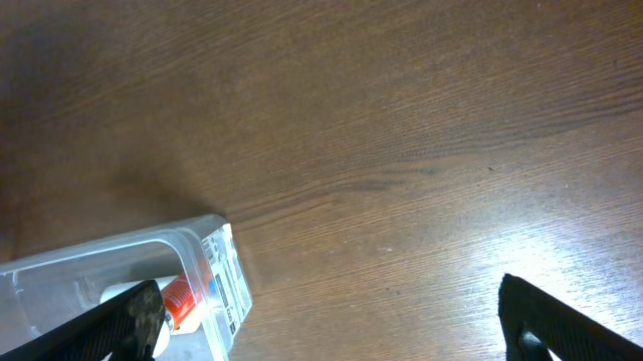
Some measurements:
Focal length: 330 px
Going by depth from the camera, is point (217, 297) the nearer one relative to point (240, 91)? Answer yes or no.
Yes.
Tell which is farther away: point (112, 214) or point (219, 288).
Point (112, 214) is more distant.
